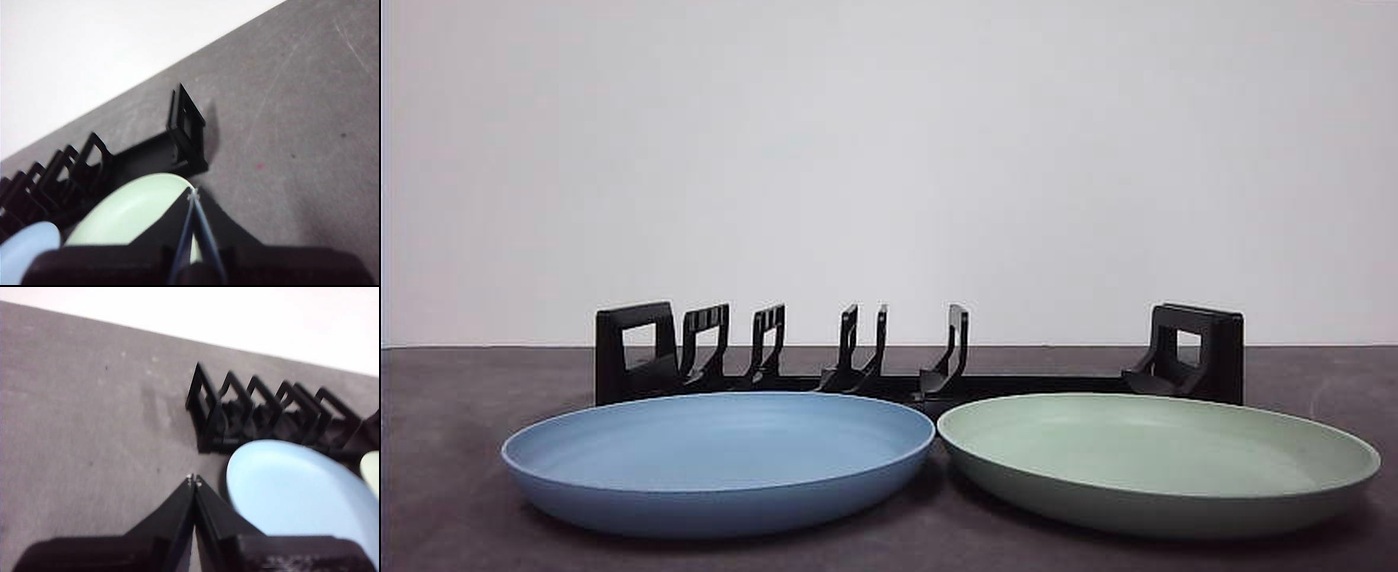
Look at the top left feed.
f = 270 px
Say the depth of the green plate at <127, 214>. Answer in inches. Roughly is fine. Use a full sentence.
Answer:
Measured from the camera, the green plate at <127, 214> is 13 inches away.
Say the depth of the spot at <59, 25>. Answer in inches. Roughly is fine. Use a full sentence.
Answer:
Measured from the camera, the spot at <59, 25> is 28 inches away.
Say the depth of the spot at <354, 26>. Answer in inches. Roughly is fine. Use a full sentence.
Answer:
Measured from the camera, the spot at <354, 26> is 17 inches away.
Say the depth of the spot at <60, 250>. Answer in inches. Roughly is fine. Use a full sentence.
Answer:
Measured from the camera, the spot at <60, 250> is 2 inches away.
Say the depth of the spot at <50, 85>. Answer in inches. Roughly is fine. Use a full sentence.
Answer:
Measured from the camera, the spot at <50, 85> is 32 inches away.
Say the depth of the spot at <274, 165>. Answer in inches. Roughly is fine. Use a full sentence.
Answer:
Measured from the camera, the spot at <274, 165> is 12 inches away.
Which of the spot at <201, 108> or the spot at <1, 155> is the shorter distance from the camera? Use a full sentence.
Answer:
For the spot at <201, 108> versus the spot at <1, 155>, closer to the camera is the spot at <201, 108>.
